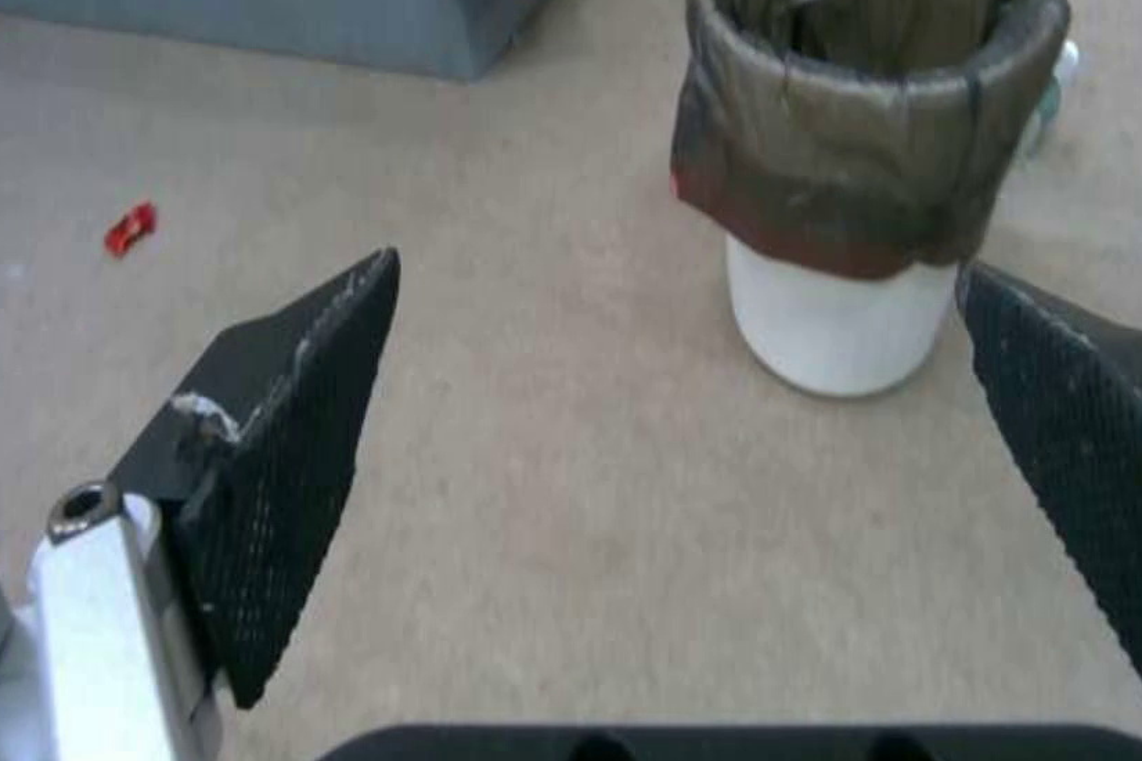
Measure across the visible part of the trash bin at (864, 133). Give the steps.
True span ≈ 22.4 cm
Edge pixels: (691, 60), (997, 190)
Apparent span = √((997 − 691)² + (190 − 60)²) = 332 px
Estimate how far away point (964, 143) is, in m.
0.426
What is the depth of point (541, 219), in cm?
79.7
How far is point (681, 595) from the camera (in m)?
0.515
